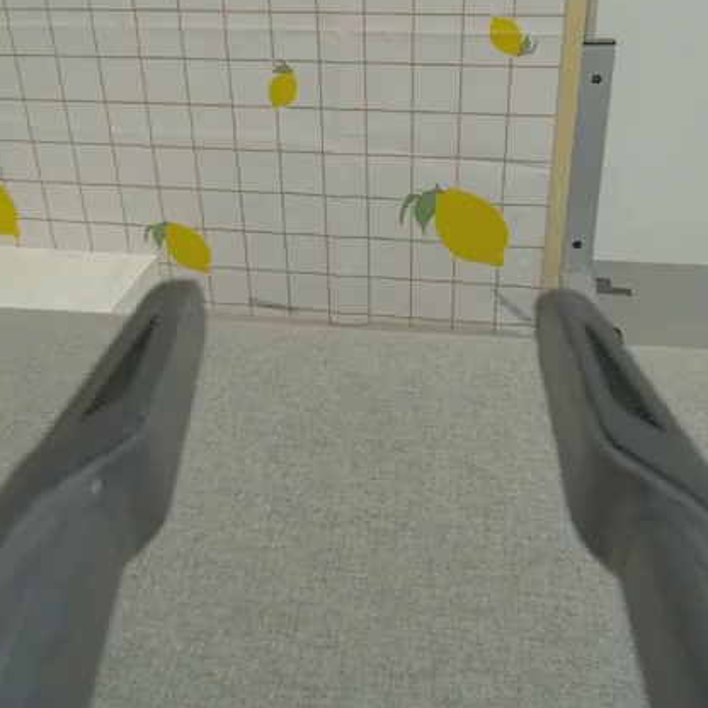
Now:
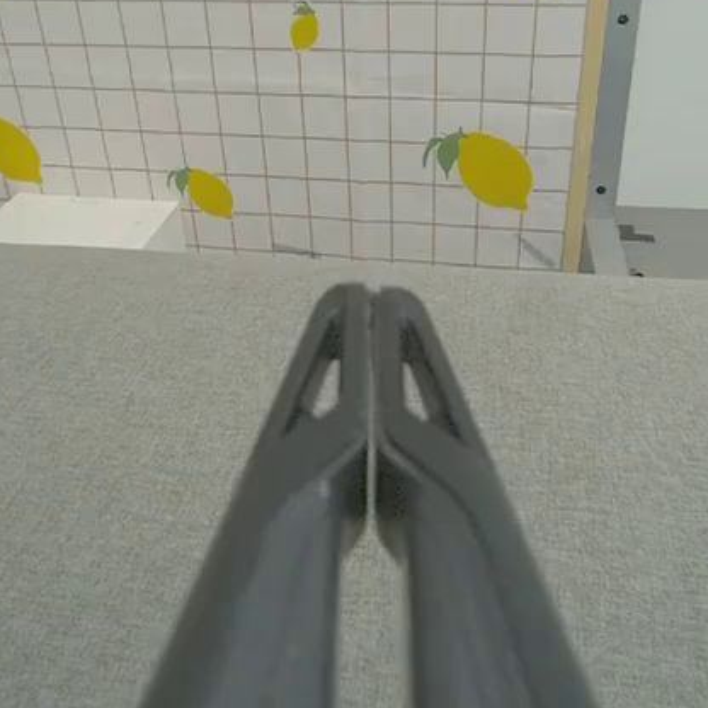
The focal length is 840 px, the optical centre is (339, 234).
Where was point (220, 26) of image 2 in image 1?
[199, 83]
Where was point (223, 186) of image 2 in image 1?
[201, 240]
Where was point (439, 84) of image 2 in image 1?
[416, 141]
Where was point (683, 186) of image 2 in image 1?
[661, 238]
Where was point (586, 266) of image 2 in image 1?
hidden
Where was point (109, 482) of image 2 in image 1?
hidden
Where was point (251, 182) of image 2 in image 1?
[228, 237]
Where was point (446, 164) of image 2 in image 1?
[423, 220]
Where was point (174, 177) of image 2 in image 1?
[152, 231]
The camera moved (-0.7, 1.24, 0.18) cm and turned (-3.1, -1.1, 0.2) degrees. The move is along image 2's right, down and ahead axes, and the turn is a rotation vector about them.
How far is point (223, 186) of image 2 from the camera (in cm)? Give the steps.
Same point in image 1: (201, 240)
Lens distortion: small
Corrected for the turn = (201, 240) rotated by (3.1, 1.1, -0.2) degrees = (217, 195)
Parallax in y = 195 - 186 = 9 px, too small to triangulate
Depth: about 101.1 cm
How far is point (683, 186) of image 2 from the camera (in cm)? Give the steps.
Same point in image 1: (661, 238)
Lens distortion: small
Corrected for the turn = (661, 238) rotated by (3.1, 1.1, -0.2) degrees = (680, 191)
Parallax in y = 191 - 186 = 5 px, too small to triangulate
Depth: about 108.6 cm
